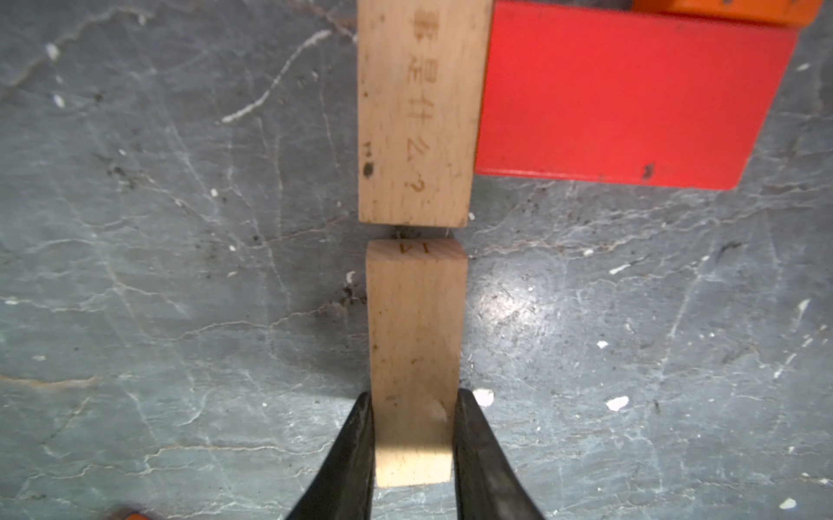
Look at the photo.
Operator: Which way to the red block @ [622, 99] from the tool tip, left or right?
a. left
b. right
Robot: b
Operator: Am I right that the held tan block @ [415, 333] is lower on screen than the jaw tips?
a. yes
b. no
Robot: b
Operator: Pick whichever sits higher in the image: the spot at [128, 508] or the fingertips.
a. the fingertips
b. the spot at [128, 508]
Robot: a
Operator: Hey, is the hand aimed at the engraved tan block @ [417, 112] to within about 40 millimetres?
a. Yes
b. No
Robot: b
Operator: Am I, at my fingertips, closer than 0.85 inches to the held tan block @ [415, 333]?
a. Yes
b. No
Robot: b
